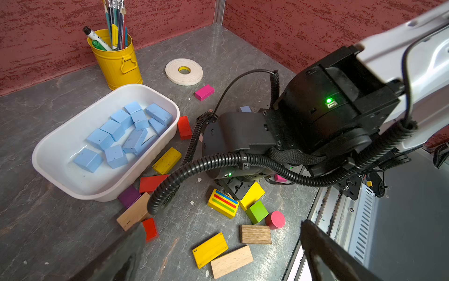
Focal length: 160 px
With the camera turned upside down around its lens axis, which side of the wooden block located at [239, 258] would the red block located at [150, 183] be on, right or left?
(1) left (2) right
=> 2
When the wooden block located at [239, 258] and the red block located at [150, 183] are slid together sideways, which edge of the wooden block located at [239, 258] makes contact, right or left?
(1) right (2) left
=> 2
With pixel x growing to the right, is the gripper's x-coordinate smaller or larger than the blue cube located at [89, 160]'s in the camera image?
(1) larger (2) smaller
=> 1
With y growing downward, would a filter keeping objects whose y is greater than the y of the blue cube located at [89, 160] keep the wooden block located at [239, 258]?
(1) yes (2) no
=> 1
